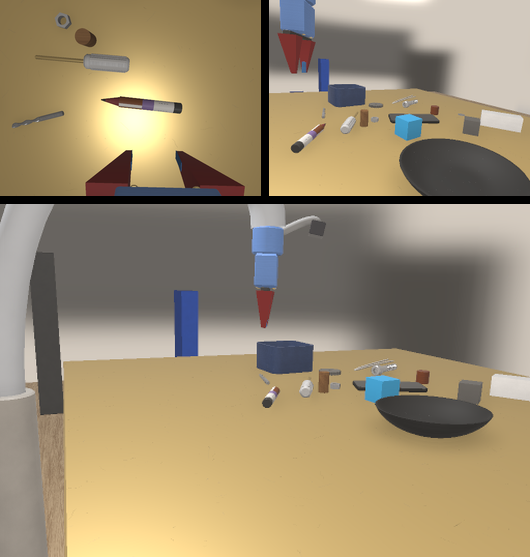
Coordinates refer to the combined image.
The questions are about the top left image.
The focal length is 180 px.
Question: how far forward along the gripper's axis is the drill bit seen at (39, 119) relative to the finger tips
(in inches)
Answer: 4.8 in

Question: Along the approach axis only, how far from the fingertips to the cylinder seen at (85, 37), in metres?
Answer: 0.089 m

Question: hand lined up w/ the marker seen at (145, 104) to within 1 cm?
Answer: Nope

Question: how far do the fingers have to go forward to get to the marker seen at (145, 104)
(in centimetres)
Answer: 11.8 cm

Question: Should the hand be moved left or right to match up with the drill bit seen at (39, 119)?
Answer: Left

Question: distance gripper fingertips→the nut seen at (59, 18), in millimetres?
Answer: 234 mm

